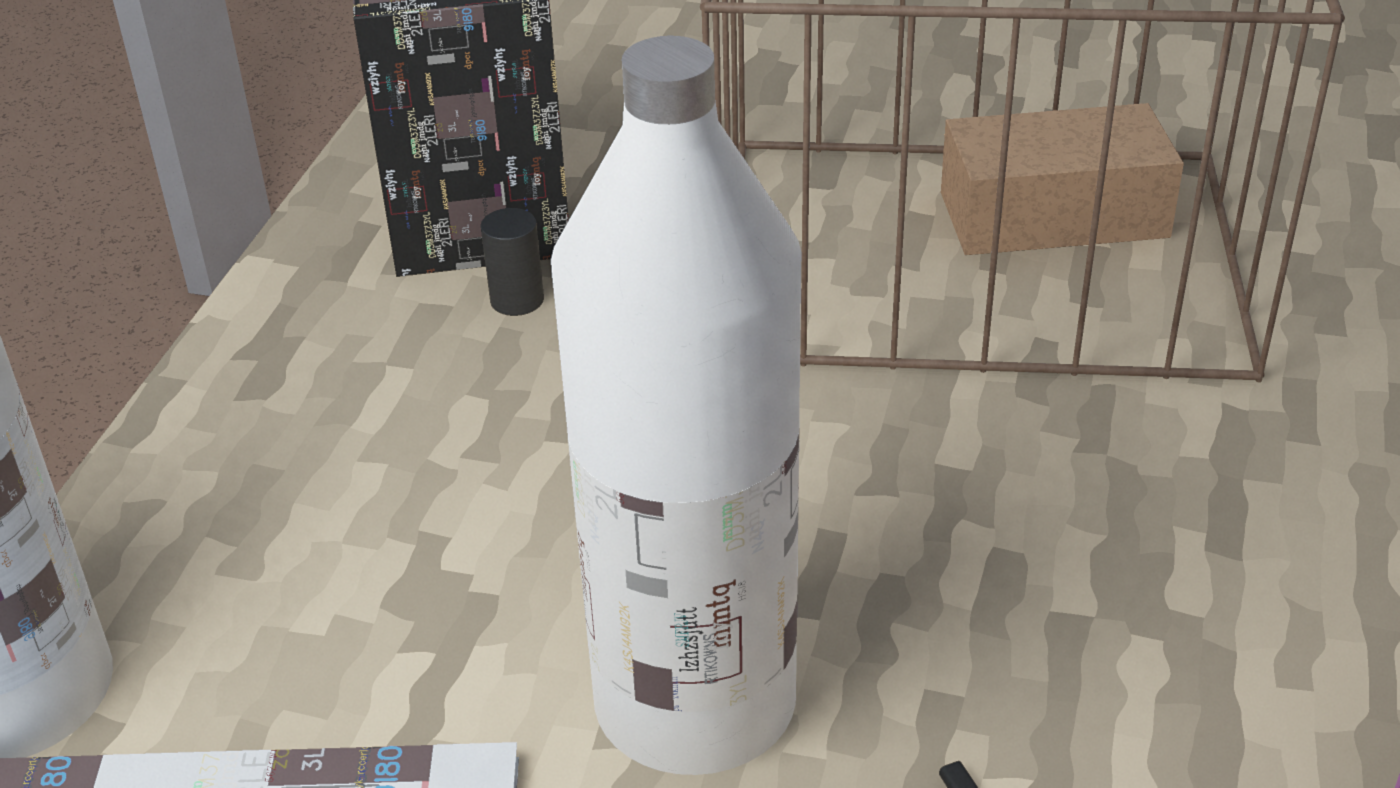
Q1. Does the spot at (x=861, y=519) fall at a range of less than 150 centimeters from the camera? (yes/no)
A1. yes

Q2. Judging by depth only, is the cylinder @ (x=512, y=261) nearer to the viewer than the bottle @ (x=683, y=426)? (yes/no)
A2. no

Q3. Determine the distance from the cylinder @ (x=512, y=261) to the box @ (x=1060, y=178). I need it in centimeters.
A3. 30.7 centimeters

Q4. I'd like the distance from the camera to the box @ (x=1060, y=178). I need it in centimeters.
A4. 99.9 centimeters

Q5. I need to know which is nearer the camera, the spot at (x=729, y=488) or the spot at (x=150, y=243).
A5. the spot at (x=729, y=488)

